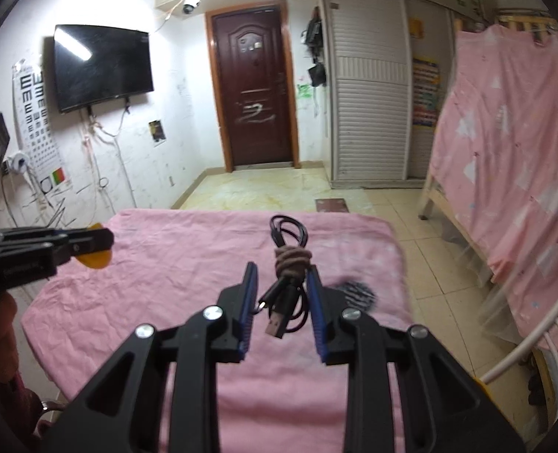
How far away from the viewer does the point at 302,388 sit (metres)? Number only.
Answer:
0.15
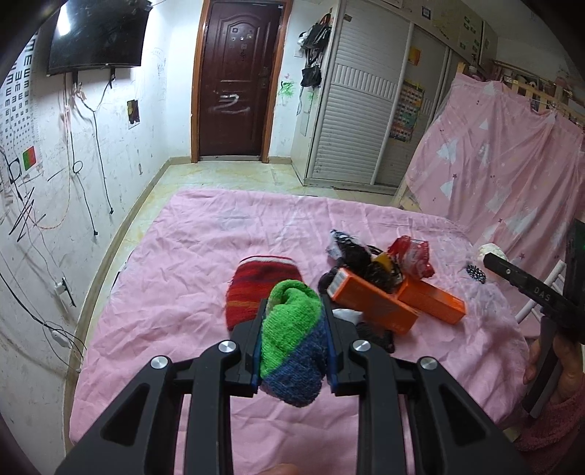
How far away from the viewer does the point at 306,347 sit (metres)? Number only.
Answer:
0.08
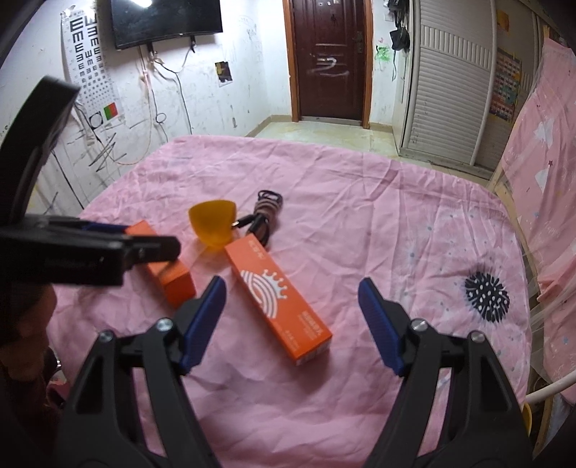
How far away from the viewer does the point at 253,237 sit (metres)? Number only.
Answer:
0.15
